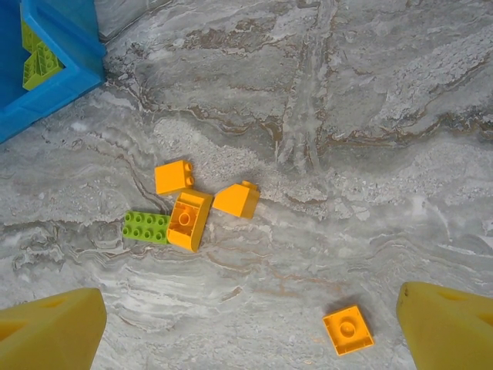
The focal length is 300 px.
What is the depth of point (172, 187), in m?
0.332
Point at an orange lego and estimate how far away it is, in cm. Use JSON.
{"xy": [347, 327], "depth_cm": 25.0}
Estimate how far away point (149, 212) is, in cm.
35.6
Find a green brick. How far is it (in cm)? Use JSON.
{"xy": [142, 227], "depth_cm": 34.4}
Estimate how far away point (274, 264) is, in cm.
29.1
